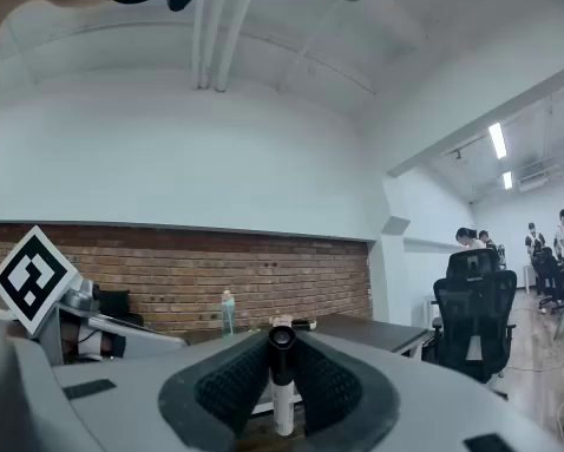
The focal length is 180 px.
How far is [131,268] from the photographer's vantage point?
957mm

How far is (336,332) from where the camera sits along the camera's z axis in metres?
0.905

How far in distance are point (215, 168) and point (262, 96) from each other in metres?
1.049

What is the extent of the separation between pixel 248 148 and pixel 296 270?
1.070 metres

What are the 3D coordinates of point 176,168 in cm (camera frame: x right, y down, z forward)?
(-73.0, -41.4, 113.2)

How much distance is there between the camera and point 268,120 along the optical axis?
1579mm

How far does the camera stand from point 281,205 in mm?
1365

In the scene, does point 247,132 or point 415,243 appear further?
point 415,243

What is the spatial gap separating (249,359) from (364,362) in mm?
58

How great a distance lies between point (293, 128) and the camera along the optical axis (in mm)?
1675

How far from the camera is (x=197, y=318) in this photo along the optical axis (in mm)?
1029

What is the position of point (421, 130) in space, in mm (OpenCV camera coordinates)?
(1310, -946, 1355)

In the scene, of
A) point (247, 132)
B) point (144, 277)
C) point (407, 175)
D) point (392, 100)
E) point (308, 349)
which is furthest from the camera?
point (407, 175)

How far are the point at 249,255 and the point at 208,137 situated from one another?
974 mm

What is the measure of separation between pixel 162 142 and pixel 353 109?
7.297 feet

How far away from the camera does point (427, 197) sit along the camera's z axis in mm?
2530

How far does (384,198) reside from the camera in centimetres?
164.0

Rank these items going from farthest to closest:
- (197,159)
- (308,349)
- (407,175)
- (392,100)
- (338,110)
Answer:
(407,175), (338,110), (392,100), (197,159), (308,349)

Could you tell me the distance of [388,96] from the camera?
1666 mm

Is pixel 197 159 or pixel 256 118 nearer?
pixel 197 159

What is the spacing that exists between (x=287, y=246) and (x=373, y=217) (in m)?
0.982

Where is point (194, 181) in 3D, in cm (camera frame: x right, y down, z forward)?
(-60.0, -31.6, 115.7)
